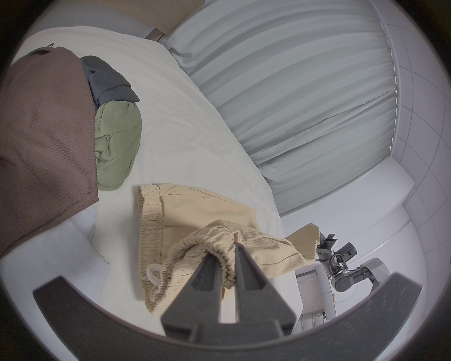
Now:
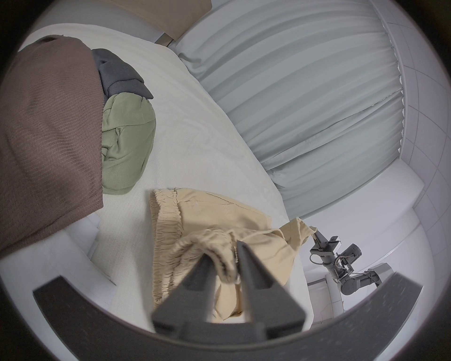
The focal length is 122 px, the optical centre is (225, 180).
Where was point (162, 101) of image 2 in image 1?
[149, 101]
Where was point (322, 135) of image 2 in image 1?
[312, 131]
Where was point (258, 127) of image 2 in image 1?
[248, 122]
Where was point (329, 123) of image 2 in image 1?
[320, 119]
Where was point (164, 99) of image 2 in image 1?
[151, 99]
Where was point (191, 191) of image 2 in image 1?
[173, 185]
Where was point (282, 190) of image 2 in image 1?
[272, 183]
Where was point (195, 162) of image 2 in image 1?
[179, 159]
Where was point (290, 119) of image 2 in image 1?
[280, 114]
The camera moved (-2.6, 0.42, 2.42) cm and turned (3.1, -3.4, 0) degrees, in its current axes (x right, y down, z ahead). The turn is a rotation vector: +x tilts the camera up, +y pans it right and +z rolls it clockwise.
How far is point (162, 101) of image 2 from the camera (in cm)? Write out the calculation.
In image 1: (149, 101)
Lens distortion: too large to triangulate
Depth ≈ 24.2 cm
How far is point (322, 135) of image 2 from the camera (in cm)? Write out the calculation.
In image 1: (312, 131)
Lens distortion: too large to triangulate
Depth ≈ 99.0 cm
